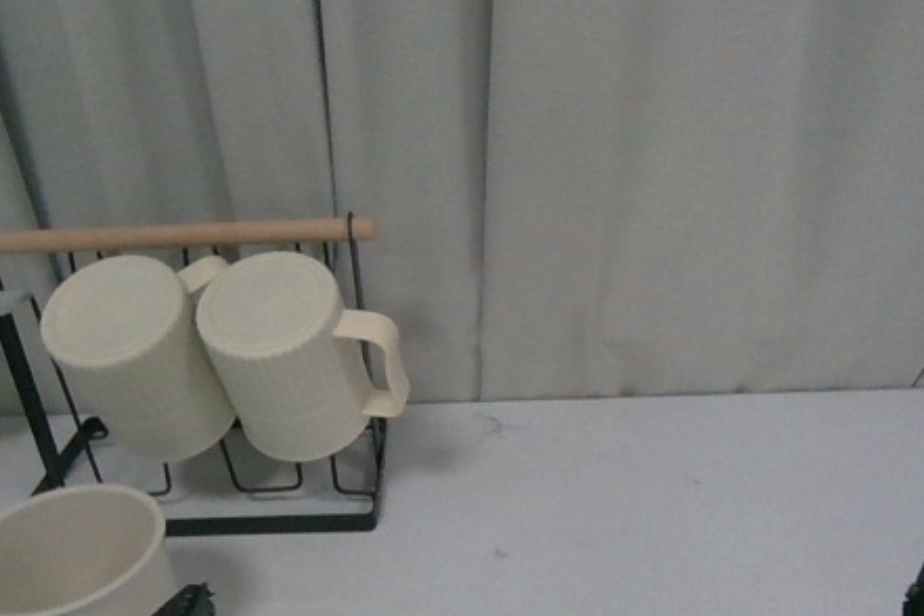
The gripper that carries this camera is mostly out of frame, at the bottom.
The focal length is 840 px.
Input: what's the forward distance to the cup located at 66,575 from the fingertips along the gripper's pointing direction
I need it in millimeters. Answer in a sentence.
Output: Along the tool axis, the cup located at 66,575 sits beyond the tool tip by 245 mm.
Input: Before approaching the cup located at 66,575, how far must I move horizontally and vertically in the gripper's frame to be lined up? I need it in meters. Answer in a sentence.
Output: To center the cup located at 66,575 on the tool axis, the gripper moves 0.210 m to the left and 0.218 m down.
